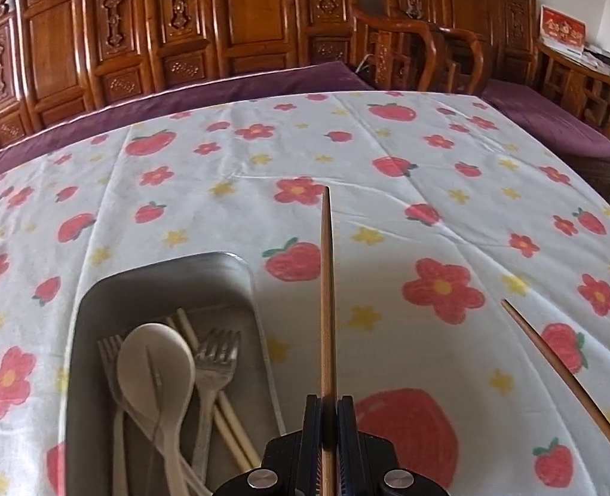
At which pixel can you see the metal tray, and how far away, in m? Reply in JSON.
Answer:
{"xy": [162, 274], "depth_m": 0.242}

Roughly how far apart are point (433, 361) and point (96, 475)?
23.4cm

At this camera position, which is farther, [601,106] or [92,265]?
[601,106]

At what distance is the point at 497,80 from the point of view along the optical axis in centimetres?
120.9

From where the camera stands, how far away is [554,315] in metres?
0.264

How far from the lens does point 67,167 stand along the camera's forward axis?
1.606 ft

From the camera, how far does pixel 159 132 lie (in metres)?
0.537

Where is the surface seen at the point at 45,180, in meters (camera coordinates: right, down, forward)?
(-0.409, -0.127, 0.471)

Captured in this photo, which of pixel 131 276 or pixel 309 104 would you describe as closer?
pixel 131 276

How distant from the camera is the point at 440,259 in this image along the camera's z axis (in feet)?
1.027

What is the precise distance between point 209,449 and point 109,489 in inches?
2.81

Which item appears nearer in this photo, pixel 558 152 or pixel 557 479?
pixel 557 479

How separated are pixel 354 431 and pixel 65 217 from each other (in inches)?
17.37

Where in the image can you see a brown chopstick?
[328, 304]

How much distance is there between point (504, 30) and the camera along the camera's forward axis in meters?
1.162

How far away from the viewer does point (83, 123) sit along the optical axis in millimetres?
960

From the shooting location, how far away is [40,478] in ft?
0.552

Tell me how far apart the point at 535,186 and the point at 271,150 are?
351mm

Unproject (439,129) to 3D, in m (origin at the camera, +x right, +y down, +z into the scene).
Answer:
(0.203, -0.192, 0.528)
